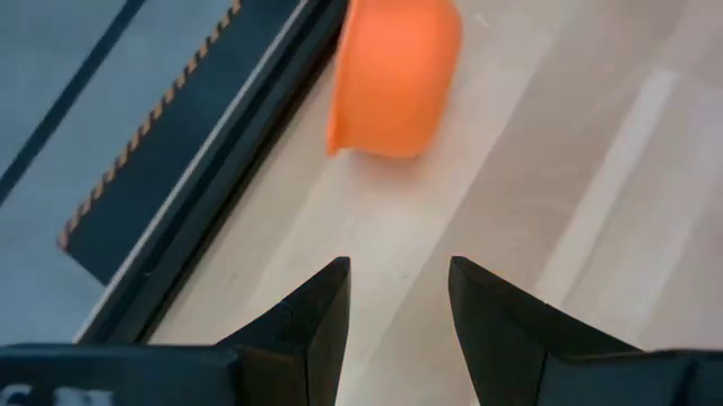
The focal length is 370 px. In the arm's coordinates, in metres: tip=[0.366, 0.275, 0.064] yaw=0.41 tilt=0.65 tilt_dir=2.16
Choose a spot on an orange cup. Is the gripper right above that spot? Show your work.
Orange cup: pixel (393, 77)
Where the gripper would land: (406, 287)
Offset right in the image ≈ 0.000 m
Offset up in the image ≈ 0.070 m
Image right, in the arm's axes = (cos(yaw), sin(yaw)) = (cos(0.41), sin(0.41)) = (0.917, 0.399)
Image up, in the arm's axes = (-sin(yaw), cos(yaw)) = (-0.399, 0.917)
Move = offset right · image right + offset up · image up = 0.000 · (0.917, 0.399) + 0.070 · (-0.399, 0.917) = (-0.028, 0.064) m
New position = tip + move = (0.366, 0.275) + (-0.028, 0.064) = (0.338, 0.339) m
Distance to move = √((-0.028)² + 0.064²) = 0.070 m
Lined up (within 0.02 m)? 0.070 ≥ 0.02, so no
